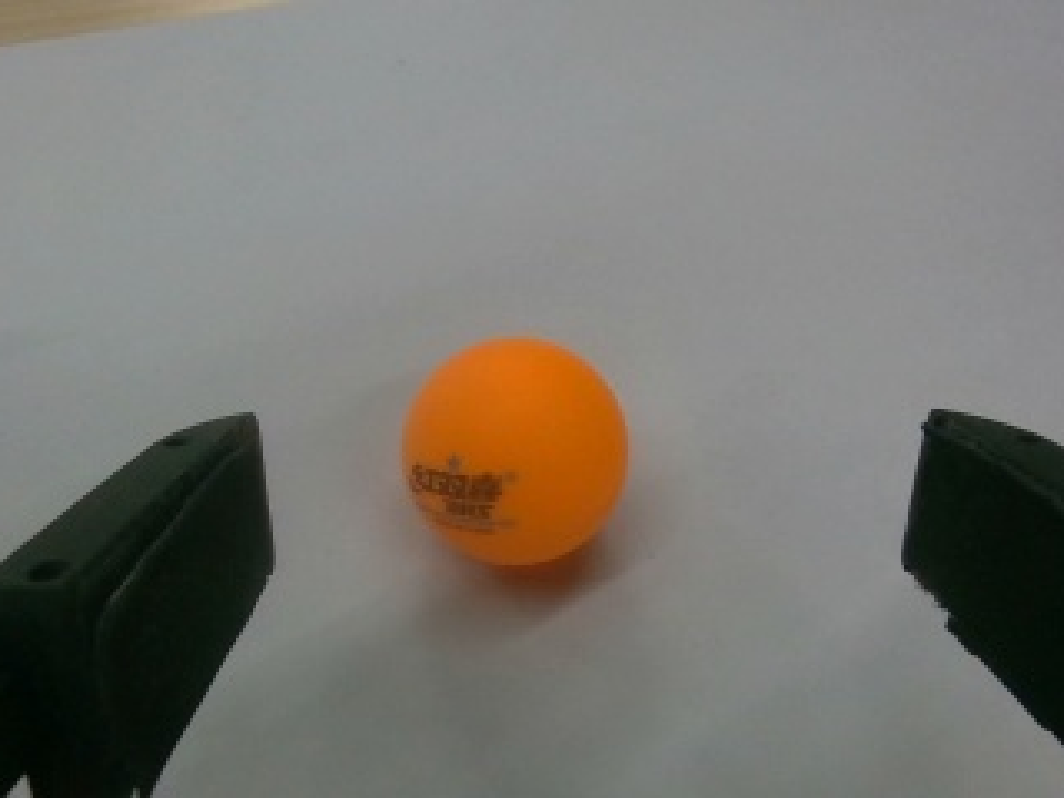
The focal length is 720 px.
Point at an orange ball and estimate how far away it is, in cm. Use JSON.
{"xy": [517, 430], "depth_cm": 11.3}
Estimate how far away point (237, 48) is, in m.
0.231
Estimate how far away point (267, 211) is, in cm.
18.9
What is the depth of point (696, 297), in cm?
18.5
